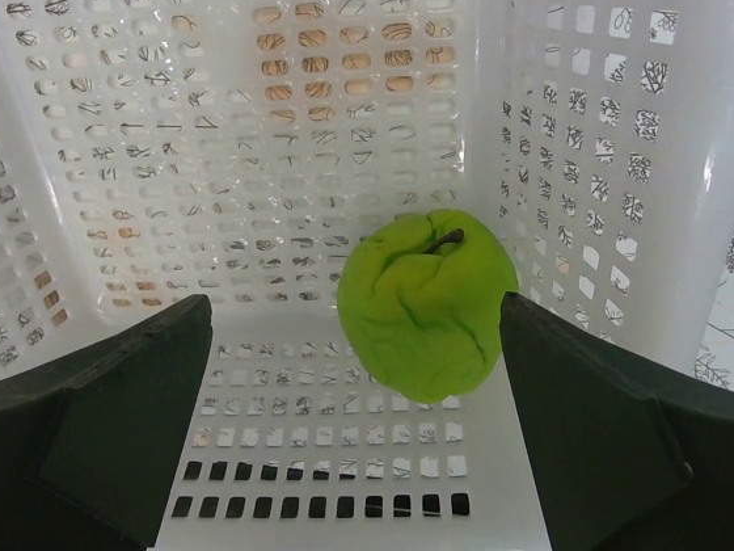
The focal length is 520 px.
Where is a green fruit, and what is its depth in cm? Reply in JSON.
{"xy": [427, 302], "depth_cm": 16.7}
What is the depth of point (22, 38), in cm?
19.8
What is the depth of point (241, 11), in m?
0.19
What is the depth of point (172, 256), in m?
0.24
